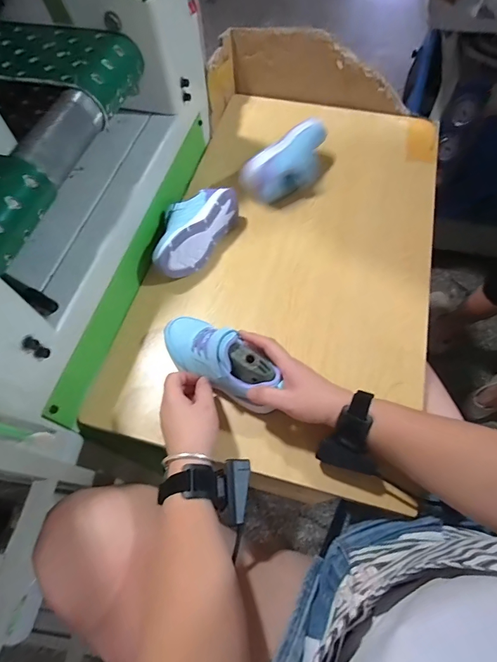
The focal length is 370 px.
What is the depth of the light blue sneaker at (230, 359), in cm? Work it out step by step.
Edges: (168, 322), (281, 387)
Physical span across the view: about 17.8 cm
Span in pixels = sqrt((281 - 168)^2 + (387 - 322)^2) = 130 px
Depth = focal length * physical span / span in pixels = 370 * 17.8 / 130 = 50.7 cm
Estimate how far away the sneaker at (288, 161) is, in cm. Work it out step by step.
Edges: (242, 187), (325, 128)
Physical span across the view: about 19.3 cm
Span in pixels = sqrt((325 - 242)^2 + (187 - 128)^2) = 102 px
Depth = focal length * physical span / span in pixels = 370 * 19.3 / 102 = 70.0 cm
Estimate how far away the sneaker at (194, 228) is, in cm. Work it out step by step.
Edges: (226, 187), (162, 275)
Physical span across the view: about 18.9 cm
Span in pixels = sqrt((226 - 162)^2 + (275 - 187)^2) = 109 px
Depth = focal length * physical span / span in pixels = 370 * 18.9 / 109 = 64.2 cm
